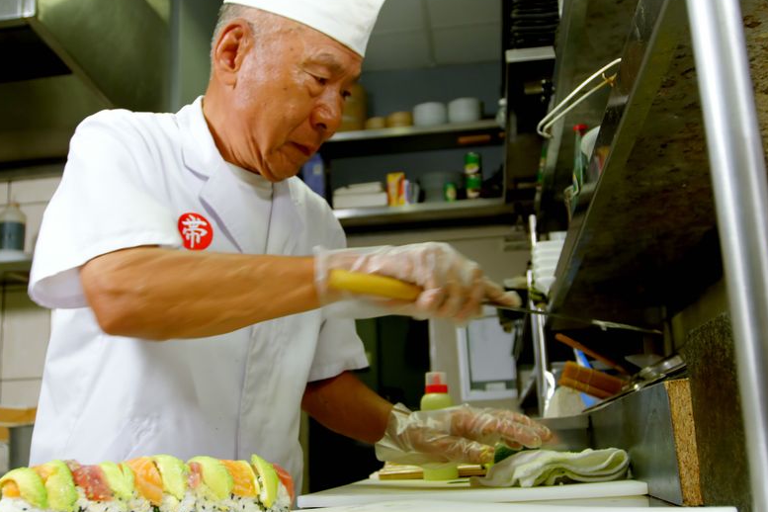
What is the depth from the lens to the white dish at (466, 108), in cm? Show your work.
Opposite edges: (447, 110), (482, 110)
Real span parallel to the image plane ≈ 17.8 cm
Span in pixels = 482 - 447 = 35 px
Focal length ≈ 790 px
Depth = focal length * real span / span in pixels = 790 * 17.8 / 35 = 401.8 cm
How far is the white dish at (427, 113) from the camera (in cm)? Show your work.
Opposite edges: (412, 113), (447, 113)
Real span parallel to the image plane ≈ 18.0 cm
Span in pixels = 447 - 412 = 35 px
Depth = focal length * real span / span in pixels = 790 * 18.0 / 35 = 406.3 cm
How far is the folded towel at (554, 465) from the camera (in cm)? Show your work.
Opposite edges: (486, 472), (630, 461)
Real span parallel to the image plane ≈ 23.7 cm
Span in pixels = sqrt((630 - 486)^2 + (472 - 461)^2) = 144 px
Depth = focal length * real span / span in pixels = 790 * 23.7 / 144 = 130.0 cm
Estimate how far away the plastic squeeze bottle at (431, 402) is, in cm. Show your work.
Opposite edges: (434, 371), (441, 480)
Real span parallel to the image plane ≈ 29.5 cm
Span in pixels = sqrt((441 - 434)^2 + (480 - 371)^2) = 109 px
Depth = focal length * real span / span in pixels = 790 * 29.5 / 109 = 213.8 cm
